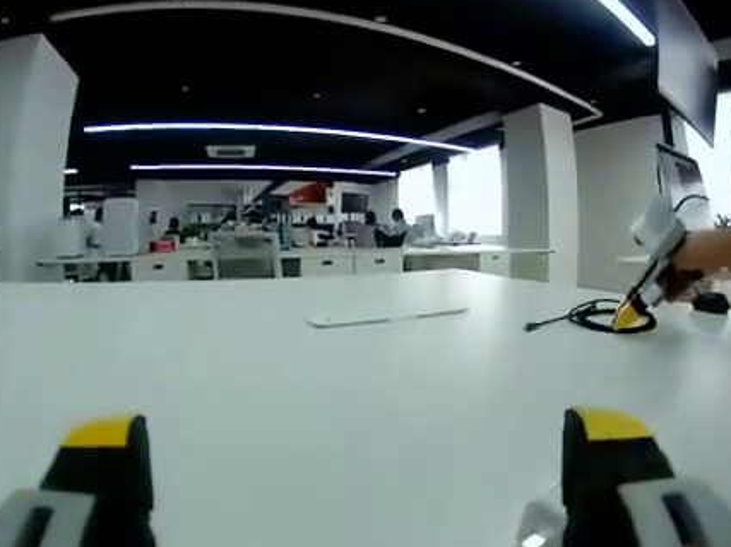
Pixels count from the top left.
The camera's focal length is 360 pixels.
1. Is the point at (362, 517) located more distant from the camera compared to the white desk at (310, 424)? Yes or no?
no
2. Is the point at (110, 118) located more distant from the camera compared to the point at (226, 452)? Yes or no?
yes
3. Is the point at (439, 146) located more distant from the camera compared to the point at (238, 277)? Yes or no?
yes
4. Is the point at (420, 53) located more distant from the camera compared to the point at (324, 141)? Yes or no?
no
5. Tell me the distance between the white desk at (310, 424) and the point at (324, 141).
Close to 5.59 m.
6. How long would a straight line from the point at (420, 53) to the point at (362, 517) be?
3.86 m
